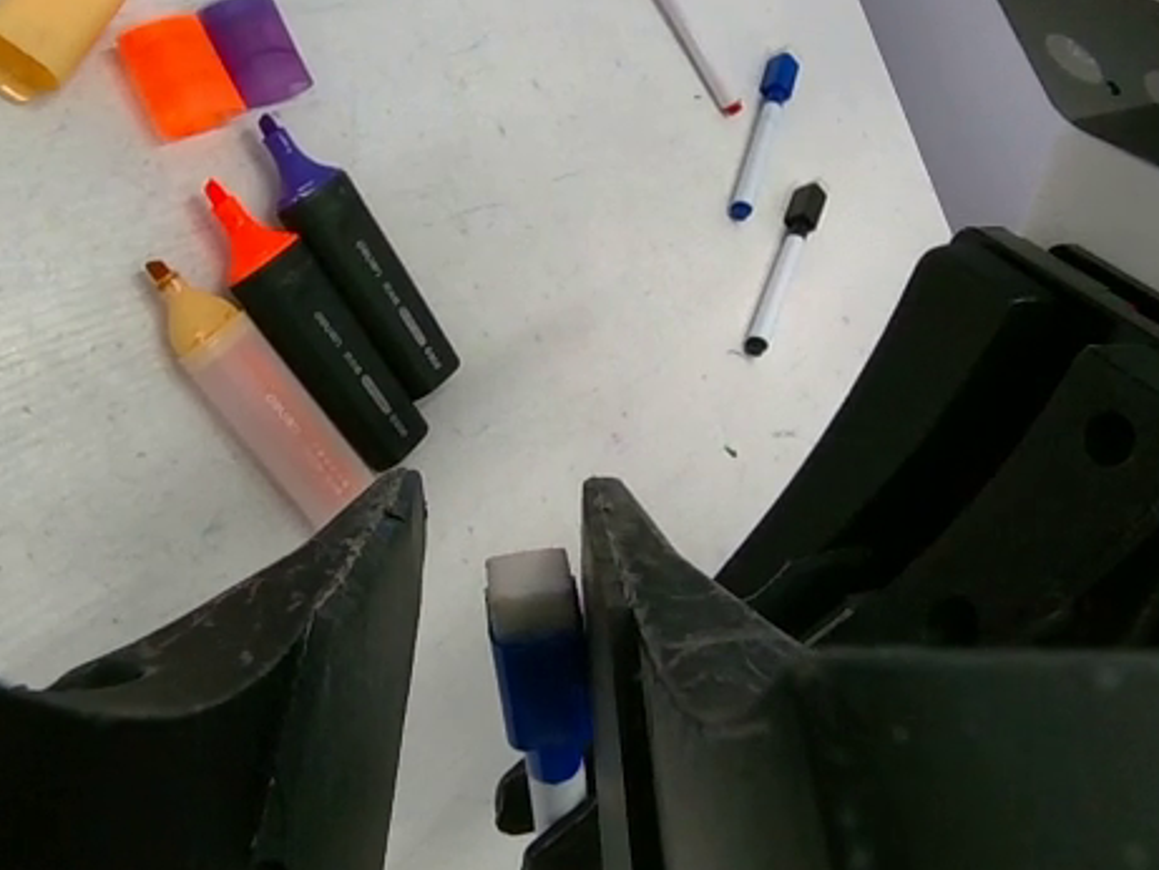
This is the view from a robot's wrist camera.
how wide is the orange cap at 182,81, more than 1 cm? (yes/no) Yes
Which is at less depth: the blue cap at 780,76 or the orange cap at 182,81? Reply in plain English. Of the blue cap at 780,76 and the orange cap at 182,81, the camera is closer to the orange cap.
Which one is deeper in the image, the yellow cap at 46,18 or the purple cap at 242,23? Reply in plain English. In this photo, of the purple cap at 242,23 and the yellow cap at 46,18, the more distant one is the purple cap.
